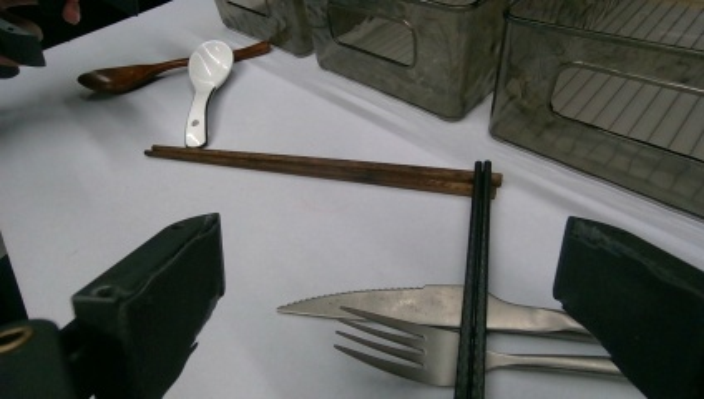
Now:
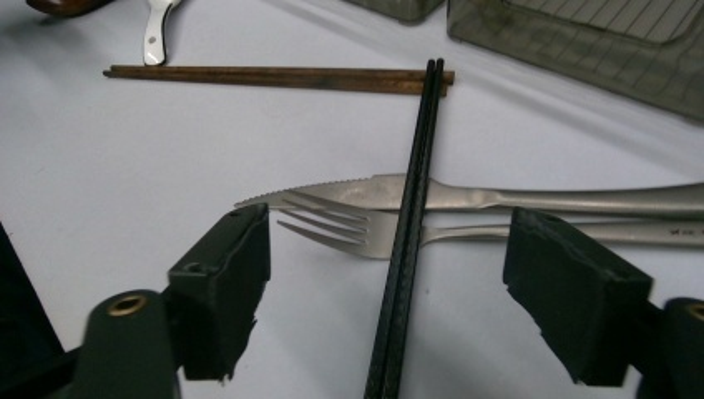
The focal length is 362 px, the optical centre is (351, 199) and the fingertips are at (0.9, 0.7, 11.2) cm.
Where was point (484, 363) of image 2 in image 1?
out of view
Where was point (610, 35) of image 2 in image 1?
[652, 148]
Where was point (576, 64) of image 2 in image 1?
[626, 173]
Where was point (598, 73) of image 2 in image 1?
[651, 185]
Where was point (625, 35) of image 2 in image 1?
[667, 150]
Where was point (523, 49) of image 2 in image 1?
[569, 153]
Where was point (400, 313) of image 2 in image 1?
out of view
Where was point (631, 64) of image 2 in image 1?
[684, 177]
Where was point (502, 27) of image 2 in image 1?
[543, 129]
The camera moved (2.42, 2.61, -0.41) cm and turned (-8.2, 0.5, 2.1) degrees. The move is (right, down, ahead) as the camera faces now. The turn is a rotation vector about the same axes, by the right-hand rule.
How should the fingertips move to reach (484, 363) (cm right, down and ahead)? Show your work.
Same point in image 1: out of view, so can't triangulate
Depth ~ 12.8 cm
Right of the camera = (x - centre x) * depth / focal length = (484 - 351) * 12.8 / 362 = 4.7 cm
Down from the camera = (y - centre y) * depth / focal length = (363 - 199) * 12.8 / 362 = 5.8 cm
Offset = (right, down, depth) - fingertips = (4.7, 5.8, 12.8) - (0.9, 0.7, 11.2) = (3.8, 5.1, 1.6) cm
Between the fingers? no
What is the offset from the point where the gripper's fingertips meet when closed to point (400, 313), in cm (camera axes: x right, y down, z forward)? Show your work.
Same point in image 1: out of view, so can't triangulate
Depth ~ 13.9 cm
Right of the camera = (x - centre x) * depth / focal length = (400 - 351) * 13.9 / 362 = 1.9 cm
Down from the camera = (y - centre y) * depth / focal length = (313 - 199) * 13.9 / 362 = 4.4 cm
Offset = (right, down, depth) - fingertips = (1.9, 4.4, 13.9) - (0.9, 0.7, 11.2) = (1.0, 3.7, 2.7) cm
Between the fingers? no
